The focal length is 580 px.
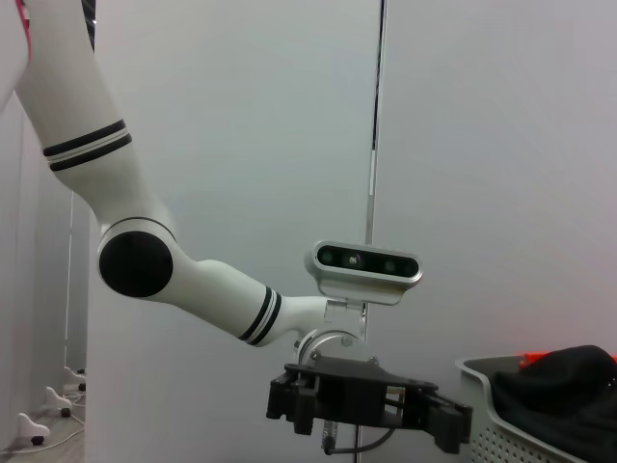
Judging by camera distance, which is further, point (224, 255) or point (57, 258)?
point (57, 258)

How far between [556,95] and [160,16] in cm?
52.5

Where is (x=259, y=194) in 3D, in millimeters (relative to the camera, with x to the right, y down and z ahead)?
(-73, -52, 773)

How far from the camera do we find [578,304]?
2.558 feet

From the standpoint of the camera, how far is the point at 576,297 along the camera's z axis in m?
0.779

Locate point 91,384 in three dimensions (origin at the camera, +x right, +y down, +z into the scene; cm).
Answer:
(-30.2, 20.4, 79.5)

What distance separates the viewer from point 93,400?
796 millimetres

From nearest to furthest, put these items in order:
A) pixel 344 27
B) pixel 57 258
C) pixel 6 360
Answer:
pixel 344 27 < pixel 6 360 < pixel 57 258

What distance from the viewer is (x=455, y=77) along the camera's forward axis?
0.760 m

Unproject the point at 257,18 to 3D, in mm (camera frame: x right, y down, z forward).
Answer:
(-74, -280, 768)

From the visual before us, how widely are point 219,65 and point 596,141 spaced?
1.646 feet

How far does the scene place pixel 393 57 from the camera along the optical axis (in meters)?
0.763

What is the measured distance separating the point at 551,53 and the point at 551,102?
63 mm

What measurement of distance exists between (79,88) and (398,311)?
497mm

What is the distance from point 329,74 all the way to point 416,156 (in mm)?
157

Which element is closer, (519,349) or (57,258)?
(519,349)

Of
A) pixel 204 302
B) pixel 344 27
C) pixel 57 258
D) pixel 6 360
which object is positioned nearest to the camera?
pixel 204 302

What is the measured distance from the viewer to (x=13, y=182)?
95.45 inches

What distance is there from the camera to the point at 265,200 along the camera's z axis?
773 mm

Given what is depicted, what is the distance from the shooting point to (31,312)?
2.610 m

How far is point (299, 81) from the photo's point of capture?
0.767 m

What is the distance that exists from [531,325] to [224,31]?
560mm
